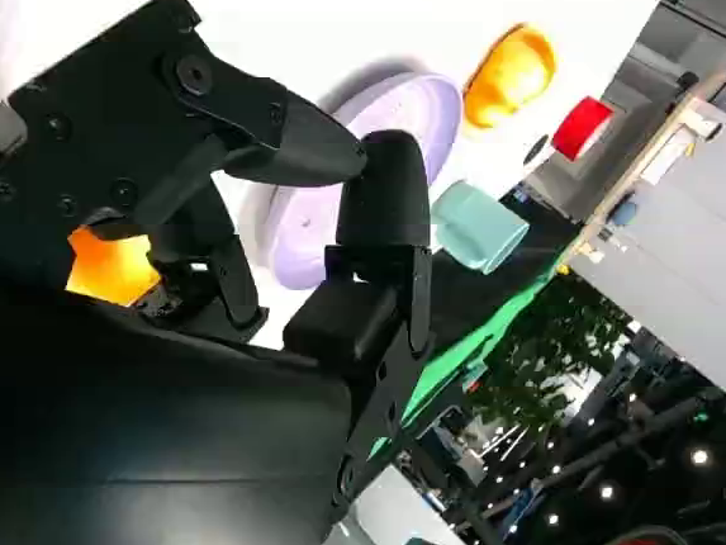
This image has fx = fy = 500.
I want to know how far the surface at (517, 341) is from the camera. Give it in meters. -> 4.2
the depth at the surface at (605, 429) in meters? -> 4.4
Find the depth of the surface at (433, 122). Give it in meters. -> 0.4
Which is closer to where the photo was taken from, the surface at (559, 366) or the surface at (653, 285)? -> surface at (653, 285)
closest to cam between the surface at (302, 52) and the surface at (537, 134)? -> surface at (302, 52)
Measure the surface at (302, 52) to the surface at (517, 341), straight line. Give it in meters. -> 4.2
How far is the surface at (433, 122) from the surface at (559, 366) in meters? -> 4.1
